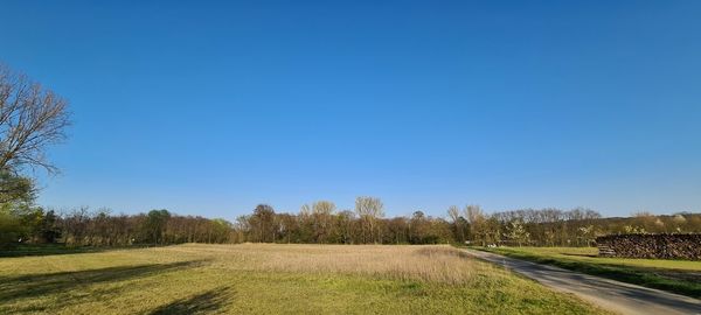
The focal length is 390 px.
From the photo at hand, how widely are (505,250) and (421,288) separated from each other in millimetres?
42888

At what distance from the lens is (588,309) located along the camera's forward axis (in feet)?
33.0

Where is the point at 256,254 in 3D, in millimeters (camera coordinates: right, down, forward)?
(-10518, 10910, 43500)

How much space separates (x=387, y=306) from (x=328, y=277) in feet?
28.1

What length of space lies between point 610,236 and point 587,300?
98.3 feet

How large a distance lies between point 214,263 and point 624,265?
2855 cm

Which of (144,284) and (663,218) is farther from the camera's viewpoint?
(663,218)

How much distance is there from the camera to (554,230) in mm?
78438

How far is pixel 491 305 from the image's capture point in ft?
36.6

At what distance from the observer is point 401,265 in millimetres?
20969

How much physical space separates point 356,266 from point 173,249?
182 ft

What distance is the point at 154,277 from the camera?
21.0 m

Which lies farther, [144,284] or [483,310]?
[144,284]

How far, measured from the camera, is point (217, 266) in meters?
26.9

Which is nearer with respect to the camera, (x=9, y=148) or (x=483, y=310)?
(x=483, y=310)

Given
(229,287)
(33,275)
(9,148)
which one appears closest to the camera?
(229,287)

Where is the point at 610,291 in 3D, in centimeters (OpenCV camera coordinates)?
(940, 484, 1407)

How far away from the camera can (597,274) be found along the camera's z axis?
20391 millimetres

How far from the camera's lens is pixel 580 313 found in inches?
383

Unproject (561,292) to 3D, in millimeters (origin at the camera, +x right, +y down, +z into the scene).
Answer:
(7251, 4640, 13375)

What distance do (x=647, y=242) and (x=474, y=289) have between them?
93.0ft

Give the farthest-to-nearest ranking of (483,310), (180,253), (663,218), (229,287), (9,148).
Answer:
(663,218)
(180,253)
(9,148)
(229,287)
(483,310)

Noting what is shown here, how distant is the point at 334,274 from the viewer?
20672 millimetres
